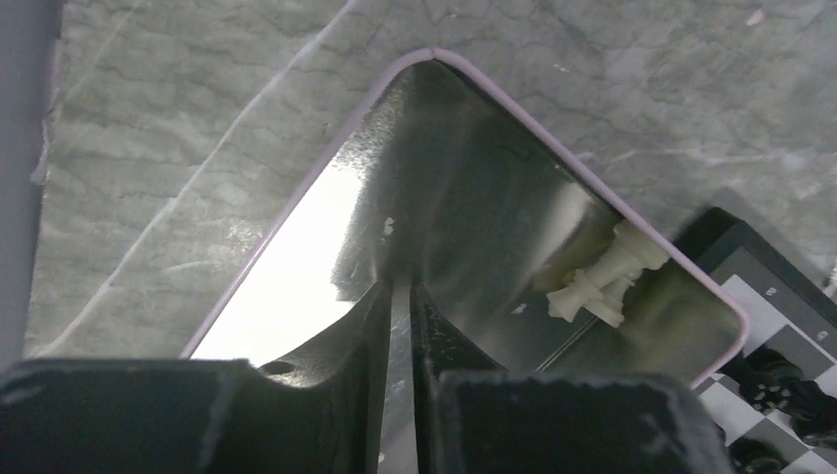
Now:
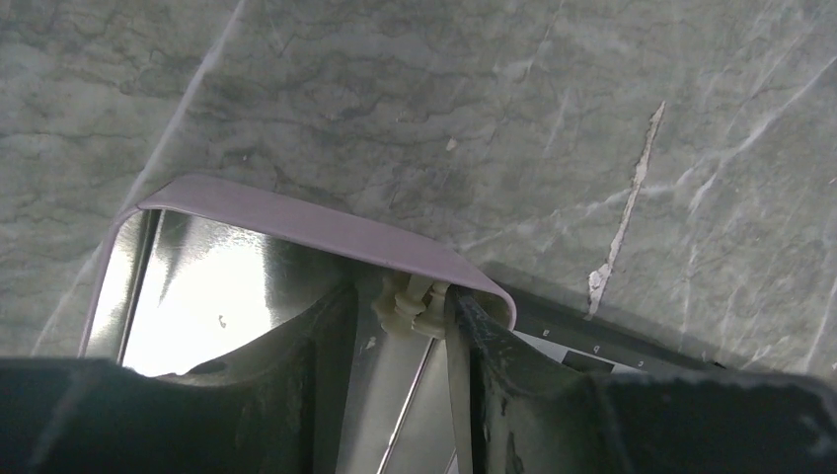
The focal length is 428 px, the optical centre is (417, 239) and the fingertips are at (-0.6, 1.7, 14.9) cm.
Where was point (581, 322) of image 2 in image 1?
[818, 294]
